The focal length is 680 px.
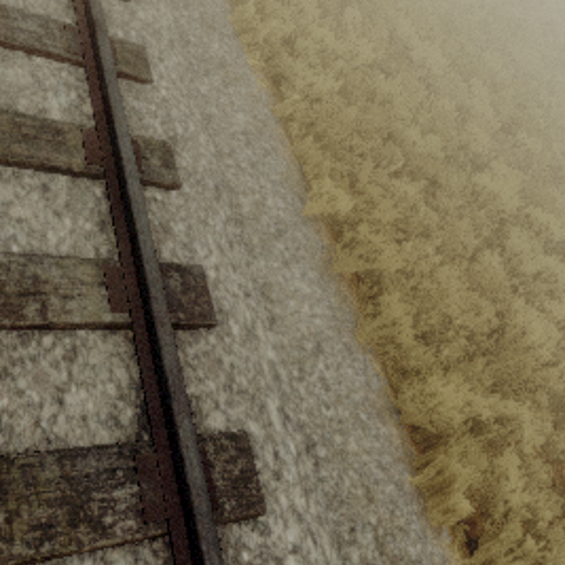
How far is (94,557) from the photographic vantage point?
10.9ft

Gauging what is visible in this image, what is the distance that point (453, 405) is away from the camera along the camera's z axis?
532 cm

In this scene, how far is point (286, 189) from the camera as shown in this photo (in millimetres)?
5880

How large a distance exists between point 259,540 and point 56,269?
176 centimetres

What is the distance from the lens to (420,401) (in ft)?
17.7

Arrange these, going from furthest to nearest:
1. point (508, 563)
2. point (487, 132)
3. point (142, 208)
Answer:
point (487, 132)
point (508, 563)
point (142, 208)

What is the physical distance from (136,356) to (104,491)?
749 mm

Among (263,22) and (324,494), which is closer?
(324,494)

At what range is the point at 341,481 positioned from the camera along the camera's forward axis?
4497 mm

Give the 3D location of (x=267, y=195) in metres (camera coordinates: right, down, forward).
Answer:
(-0.11, -0.75, 5.64)

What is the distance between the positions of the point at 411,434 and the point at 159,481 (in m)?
2.59

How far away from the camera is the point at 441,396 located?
5.25m

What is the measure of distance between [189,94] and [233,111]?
0.50 meters

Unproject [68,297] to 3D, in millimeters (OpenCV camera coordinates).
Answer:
(-1118, 36, 3855)

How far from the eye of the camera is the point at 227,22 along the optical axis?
6988 millimetres

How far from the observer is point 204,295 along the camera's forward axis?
14.4 ft

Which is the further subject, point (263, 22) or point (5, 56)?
point (263, 22)

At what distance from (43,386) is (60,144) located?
159 cm

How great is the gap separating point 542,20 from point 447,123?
1067 cm

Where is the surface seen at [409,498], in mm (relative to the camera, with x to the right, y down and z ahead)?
(856, 1355, 4782)

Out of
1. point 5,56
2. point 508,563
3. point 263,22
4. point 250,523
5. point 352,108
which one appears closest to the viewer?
point 250,523

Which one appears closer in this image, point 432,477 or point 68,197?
point 68,197

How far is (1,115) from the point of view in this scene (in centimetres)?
425
